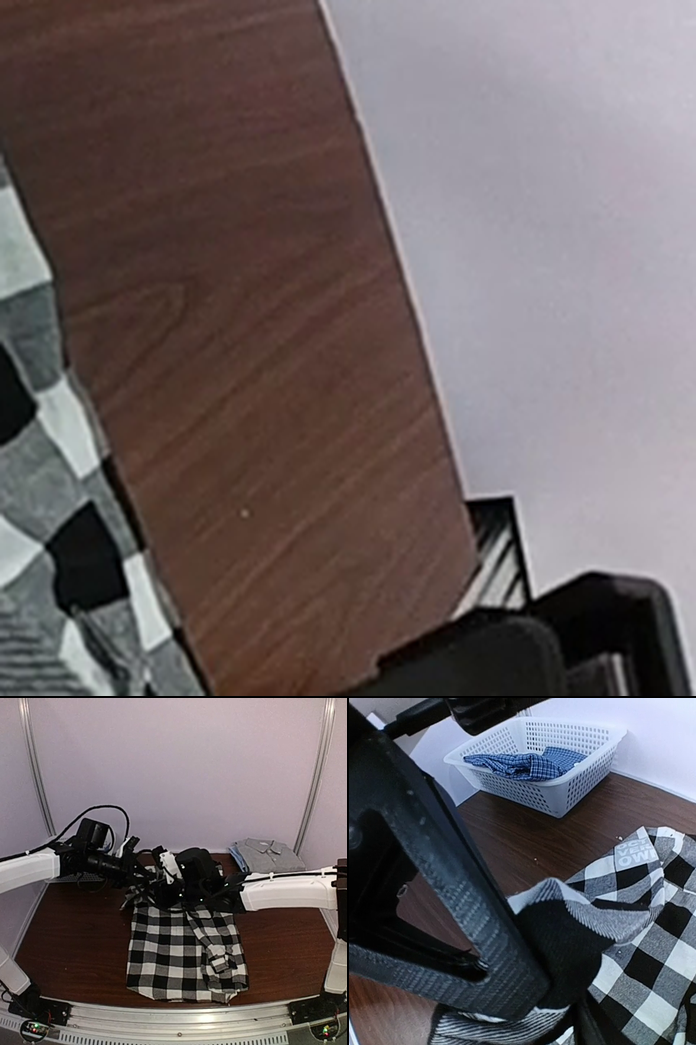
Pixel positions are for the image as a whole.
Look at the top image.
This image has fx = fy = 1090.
Can you measure the spot at [502, 489] to the spot at [320, 382] (cm)?

28.3

Can you measure the spot at [635, 225] to the spot at [580, 18] (cm)?

14.0

Can you measure the spot at [515, 404] to the spot at [675, 515] (cm)?

14.3

Give me the depth of the spot at [320, 382]. Give it in cm.

59.9

What is the distance between the camera and the spot at [580, 18] (cm)?

68.9

Depth of the spot at [515, 404] from the viewer (cm)?

79.1

